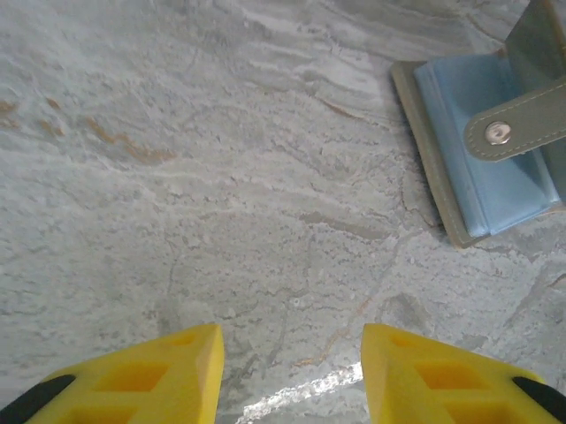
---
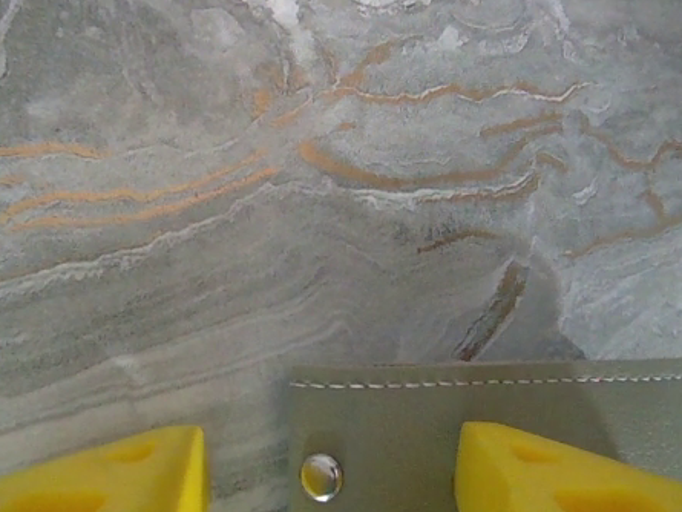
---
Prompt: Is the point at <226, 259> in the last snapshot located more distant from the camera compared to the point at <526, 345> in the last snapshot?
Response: No

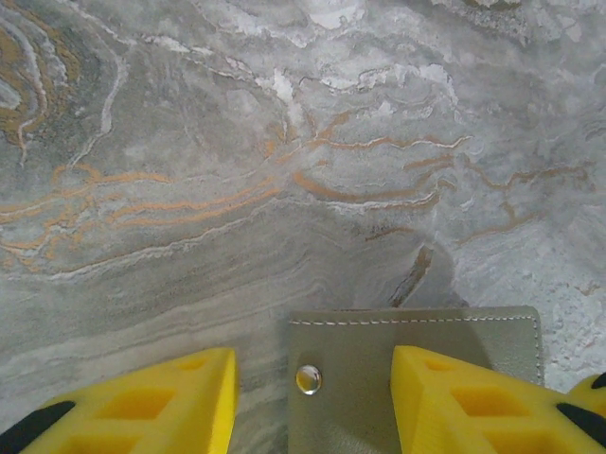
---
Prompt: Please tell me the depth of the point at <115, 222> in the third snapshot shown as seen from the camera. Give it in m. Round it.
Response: Roughly 0.09 m from the viewpoint.

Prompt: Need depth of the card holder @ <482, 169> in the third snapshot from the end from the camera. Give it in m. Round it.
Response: 0.18 m.

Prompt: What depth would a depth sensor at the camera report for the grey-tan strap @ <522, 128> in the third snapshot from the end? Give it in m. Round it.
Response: I'd estimate 0.14 m.

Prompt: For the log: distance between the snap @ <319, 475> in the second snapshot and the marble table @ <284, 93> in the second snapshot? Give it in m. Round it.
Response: Roughly 0.06 m.

